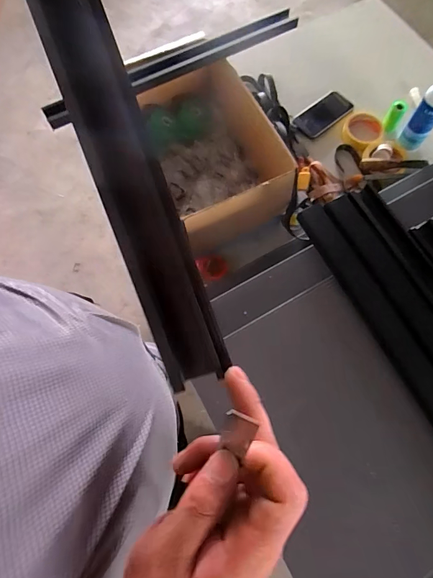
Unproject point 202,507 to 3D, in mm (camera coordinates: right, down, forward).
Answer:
(-7, 117, 198)

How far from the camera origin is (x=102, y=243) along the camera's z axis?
164.7cm

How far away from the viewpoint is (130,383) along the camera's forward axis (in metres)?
0.325

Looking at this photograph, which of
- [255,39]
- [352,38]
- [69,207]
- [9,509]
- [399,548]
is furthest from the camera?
[69,207]

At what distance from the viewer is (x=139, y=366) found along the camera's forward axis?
35.5 cm

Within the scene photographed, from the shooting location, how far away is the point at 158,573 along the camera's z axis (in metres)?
0.196

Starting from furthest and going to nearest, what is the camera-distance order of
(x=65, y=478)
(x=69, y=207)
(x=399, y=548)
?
(x=69, y=207)
(x=399, y=548)
(x=65, y=478)

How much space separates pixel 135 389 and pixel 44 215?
5.303 feet

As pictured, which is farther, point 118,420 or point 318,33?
point 318,33

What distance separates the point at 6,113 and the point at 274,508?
6.868ft

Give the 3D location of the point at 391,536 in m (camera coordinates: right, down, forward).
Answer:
(0.219, 0.308, 0.451)

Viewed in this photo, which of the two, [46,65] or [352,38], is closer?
[352,38]

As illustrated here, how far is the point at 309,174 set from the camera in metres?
0.800

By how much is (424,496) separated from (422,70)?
37.67 inches

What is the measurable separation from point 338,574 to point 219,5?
2.630 metres

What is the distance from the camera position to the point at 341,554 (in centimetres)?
46.0

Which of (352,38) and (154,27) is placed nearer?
(352,38)

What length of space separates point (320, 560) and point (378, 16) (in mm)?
1227

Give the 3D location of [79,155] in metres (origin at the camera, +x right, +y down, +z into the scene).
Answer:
(-0.660, -0.644, 1.734)

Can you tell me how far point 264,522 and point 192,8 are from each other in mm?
2701

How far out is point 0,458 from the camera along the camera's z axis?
0.207 meters

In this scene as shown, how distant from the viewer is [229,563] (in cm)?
18.8

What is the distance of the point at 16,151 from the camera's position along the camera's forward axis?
5.666 ft
